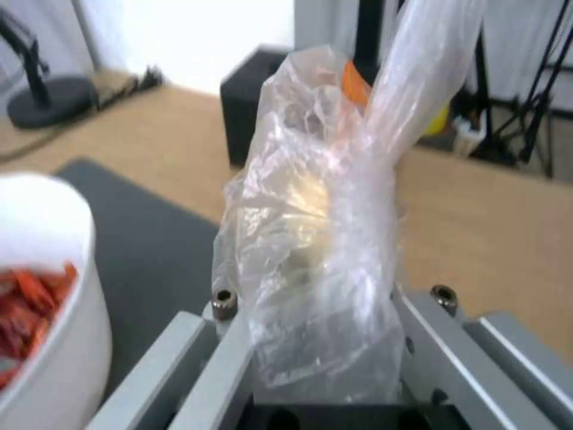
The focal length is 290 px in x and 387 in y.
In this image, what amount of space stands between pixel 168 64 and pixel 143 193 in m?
0.335

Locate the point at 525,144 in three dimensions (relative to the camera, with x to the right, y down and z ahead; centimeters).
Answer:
(145.0, -33.1, 174.1)

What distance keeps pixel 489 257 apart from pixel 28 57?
754 millimetres

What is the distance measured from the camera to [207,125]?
51.7cm

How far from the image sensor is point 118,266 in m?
0.311

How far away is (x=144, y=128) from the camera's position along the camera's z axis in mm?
521

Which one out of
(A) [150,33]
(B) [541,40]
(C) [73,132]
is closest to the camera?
(C) [73,132]

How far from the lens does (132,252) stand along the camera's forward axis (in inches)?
12.68

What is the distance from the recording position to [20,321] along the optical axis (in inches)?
9.69

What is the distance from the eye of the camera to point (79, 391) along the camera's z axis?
0.201m

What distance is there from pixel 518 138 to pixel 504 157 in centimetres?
36.0

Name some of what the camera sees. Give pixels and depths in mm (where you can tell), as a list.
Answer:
- bowl (42, 298): 263 mm
- small knotted clear bag (317, 239)

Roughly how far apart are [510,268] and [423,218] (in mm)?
89

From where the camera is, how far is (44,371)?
0.164m

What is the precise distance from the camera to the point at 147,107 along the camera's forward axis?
57.2cm

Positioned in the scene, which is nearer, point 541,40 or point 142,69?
point 142,69

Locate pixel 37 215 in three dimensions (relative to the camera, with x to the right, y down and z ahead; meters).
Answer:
(-0.223, -0.001, 0.258)

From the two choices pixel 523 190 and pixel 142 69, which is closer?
pixel 523 190
